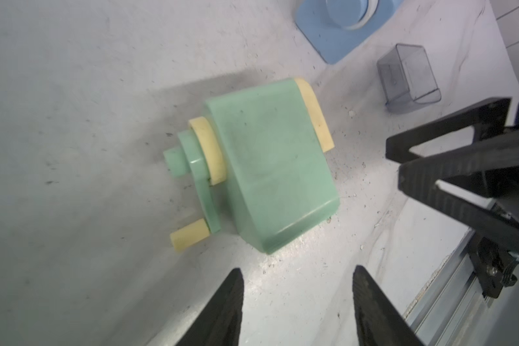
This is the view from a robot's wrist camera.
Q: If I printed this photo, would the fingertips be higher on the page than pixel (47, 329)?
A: yes
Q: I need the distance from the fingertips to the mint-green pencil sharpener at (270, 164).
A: approximately 4.6 cm
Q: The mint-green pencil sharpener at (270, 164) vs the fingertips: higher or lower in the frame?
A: higher
